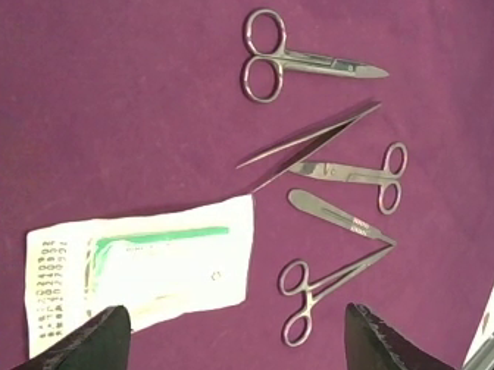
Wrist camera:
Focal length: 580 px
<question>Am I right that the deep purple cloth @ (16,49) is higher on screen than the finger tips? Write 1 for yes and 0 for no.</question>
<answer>1.</answer>
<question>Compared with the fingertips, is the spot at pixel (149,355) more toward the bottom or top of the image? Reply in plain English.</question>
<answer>The spot at pixel (149,355) is closer to the bottom edge than the fingertips.</answer>
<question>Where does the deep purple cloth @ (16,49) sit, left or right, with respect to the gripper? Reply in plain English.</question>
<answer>Pretty sure it's left.</answer>
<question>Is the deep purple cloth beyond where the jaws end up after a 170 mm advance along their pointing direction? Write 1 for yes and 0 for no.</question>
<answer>0</answer>
